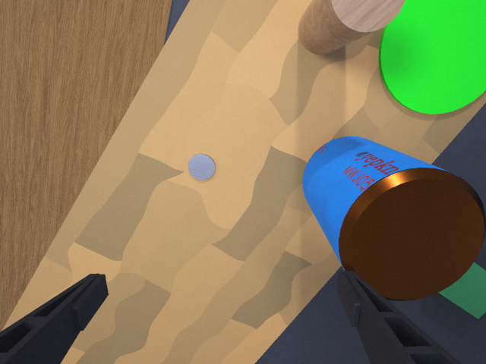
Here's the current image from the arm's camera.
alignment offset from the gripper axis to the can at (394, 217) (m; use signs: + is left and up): -0.078, 0.008
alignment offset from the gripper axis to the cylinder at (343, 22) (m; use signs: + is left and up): -0.053, 0.095
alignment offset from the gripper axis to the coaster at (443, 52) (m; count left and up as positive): -0.153, 0.093
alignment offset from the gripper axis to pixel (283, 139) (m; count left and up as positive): -0.037, 0.029
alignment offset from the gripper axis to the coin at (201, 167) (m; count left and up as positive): 0.030, 0.007
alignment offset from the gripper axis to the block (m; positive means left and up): -0.205, -0.101
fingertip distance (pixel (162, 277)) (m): 0.191
